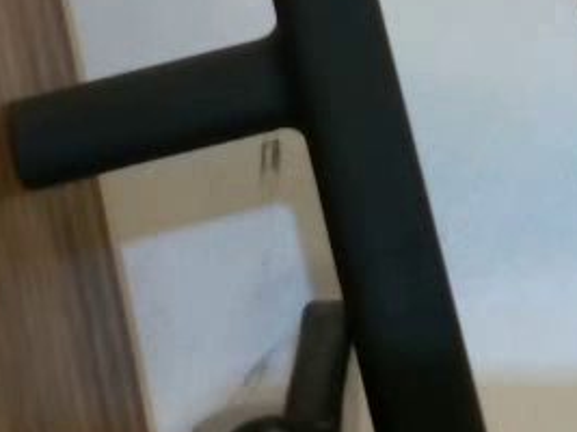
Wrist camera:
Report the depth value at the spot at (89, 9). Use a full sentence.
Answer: The spot at (89, 9) is at a depth of 0.268 meters.
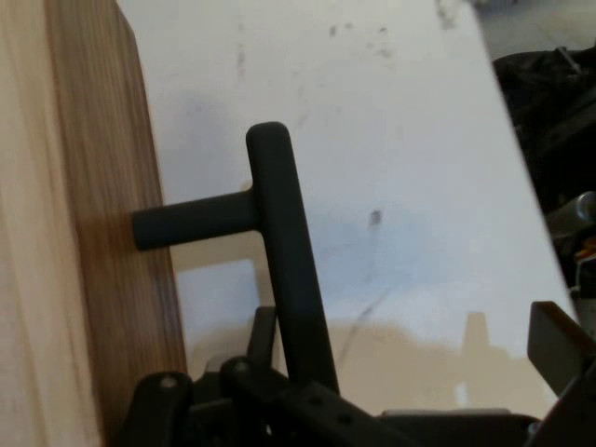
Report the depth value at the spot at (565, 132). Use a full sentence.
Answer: The spot at (565, 132) is at a depth of 0.610 meters.
